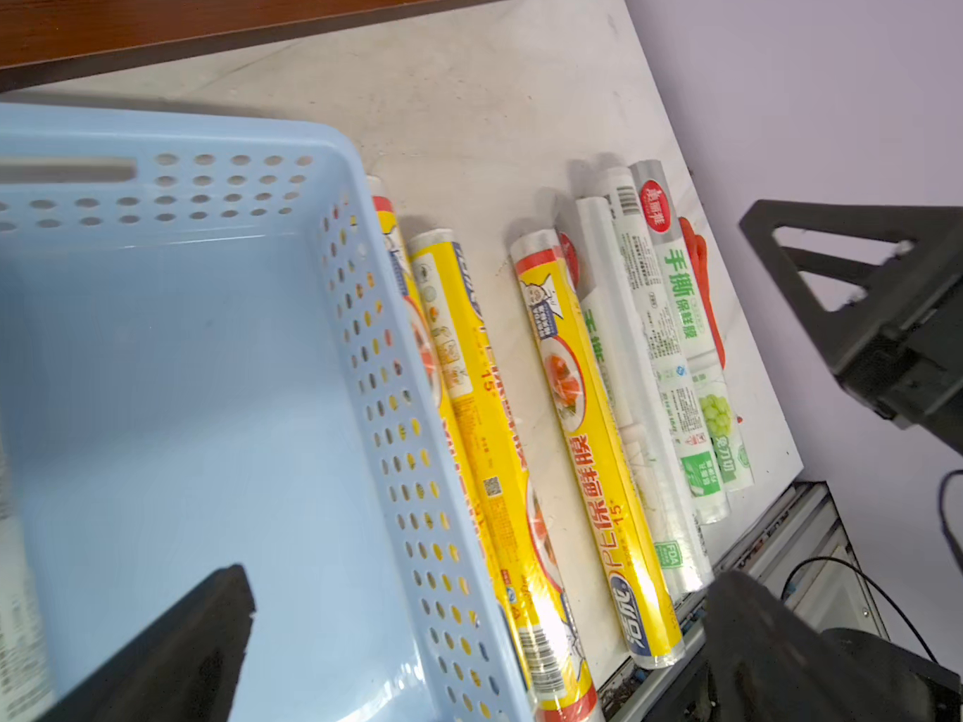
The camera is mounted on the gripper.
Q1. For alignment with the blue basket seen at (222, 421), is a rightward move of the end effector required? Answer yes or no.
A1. no

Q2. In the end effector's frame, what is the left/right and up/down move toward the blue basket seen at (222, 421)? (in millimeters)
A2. left by 139 mm, down by 65 mm

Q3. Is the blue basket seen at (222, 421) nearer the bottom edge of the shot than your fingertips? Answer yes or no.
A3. no

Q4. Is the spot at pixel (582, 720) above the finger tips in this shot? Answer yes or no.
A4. no

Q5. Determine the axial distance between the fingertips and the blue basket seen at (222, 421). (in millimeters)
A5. 139 mm

